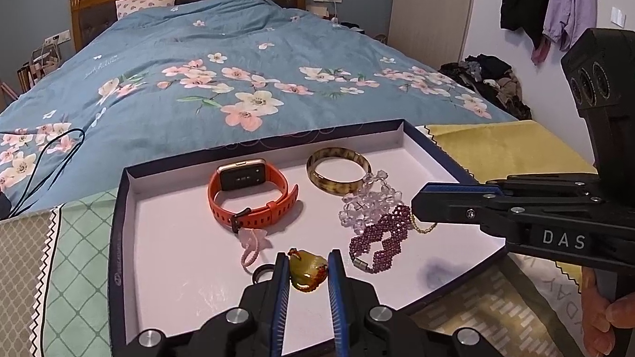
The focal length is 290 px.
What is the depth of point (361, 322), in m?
0.080
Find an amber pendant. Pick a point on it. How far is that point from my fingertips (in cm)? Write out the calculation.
Where the fingertips would meet: at (306, 261), depth ~ 13.1 cm
Amber pendant: at (307, 268), depth ~ 12.3 cm
Forward = object depth - fingertip depth = 12.3 - 13.1 = -0.8 cm
Right of the fingertips ~ 0.1 cm
Down from the fingertips ~ 0.1 cm
Total distance = sqrt(forward**2 + right**2 + down**2) = sqrt((-0.8)**2 + 0.1**2 + 0.1**2) = 0.8 cm
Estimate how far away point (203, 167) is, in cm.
25.1
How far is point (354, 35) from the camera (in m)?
1.198
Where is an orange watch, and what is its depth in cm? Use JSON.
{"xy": [250, 173], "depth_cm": 24.5}
